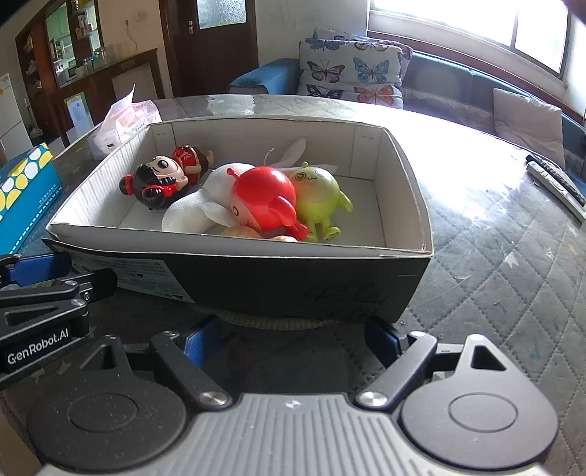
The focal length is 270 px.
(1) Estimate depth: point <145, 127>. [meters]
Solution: ~0.264 m.
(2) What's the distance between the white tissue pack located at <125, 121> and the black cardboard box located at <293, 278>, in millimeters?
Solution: ~408 mm.
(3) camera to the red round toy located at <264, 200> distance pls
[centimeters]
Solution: ~17.8 cm.
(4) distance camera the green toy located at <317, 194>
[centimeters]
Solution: ~20.5 cm.
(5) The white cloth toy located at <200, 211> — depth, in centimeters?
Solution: ~20.1 cm.
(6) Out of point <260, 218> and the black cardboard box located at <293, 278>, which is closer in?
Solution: The black cardboard box located at <293, 278>.
